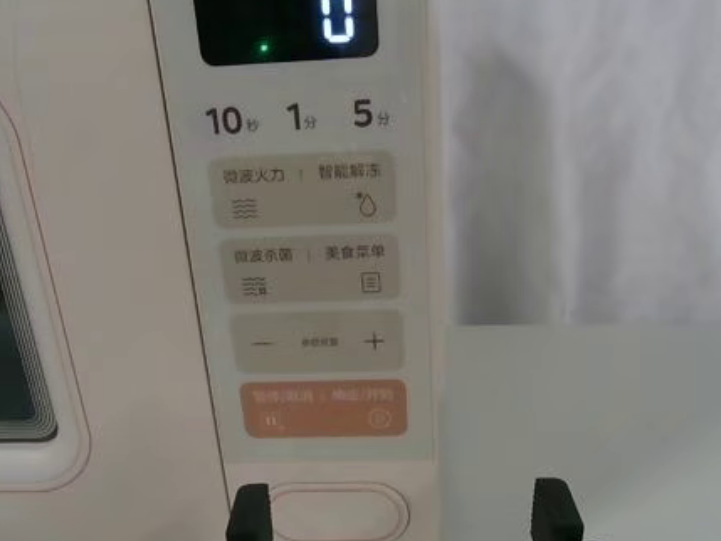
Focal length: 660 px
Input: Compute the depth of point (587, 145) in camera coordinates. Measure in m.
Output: I'd estimate 0.528 m.
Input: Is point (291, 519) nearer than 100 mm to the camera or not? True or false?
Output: false
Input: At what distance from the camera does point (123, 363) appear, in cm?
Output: Point (123, 363) sits about 23.6 cm away.
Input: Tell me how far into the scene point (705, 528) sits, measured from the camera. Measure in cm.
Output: Roughly 28.9 cm from the viewpoint.
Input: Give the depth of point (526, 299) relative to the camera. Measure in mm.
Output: The depth is 577 mm.
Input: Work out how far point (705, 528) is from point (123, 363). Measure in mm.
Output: I'd say 257 mm.
